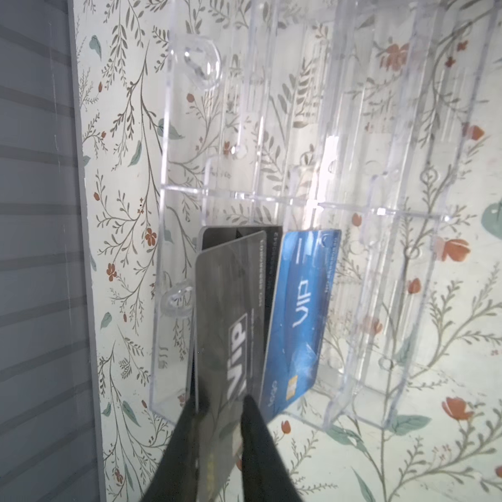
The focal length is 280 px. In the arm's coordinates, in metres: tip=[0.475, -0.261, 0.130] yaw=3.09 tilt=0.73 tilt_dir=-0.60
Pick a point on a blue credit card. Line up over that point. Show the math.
Blue credit card: at (306, 249)
Spot straight below the gripper: (218, 410)
Error right in the picture: about 0.010 m
Error up in the picture: about 0.047 m
Picture right, in the arm's axes = (cos(yaw), sin(yaw)) = (cos(3.09), sin(3.09)) = (-0.999, 0.052)
Picture up, in the arm's axes = (-sin(yaw), cos(yaw)) = (-0.052, -0.999)
Move = error right * picture right + error up * picture up = 0.010 * (-0.999, 0.052) + 0.047 * (-0.052, -0.999) = (-0.012, -0.046) m
Goal = tip + move = (0.475, -0.261) + (-0.012, -0.046) = (0.463, -0.307) m
Distance to move = sqrt((-0.012)^2 + (-0.046)^2) = 0.048 m
Lined up to begin with (within 0.02 m)? 0.048 >= 0.02, so no
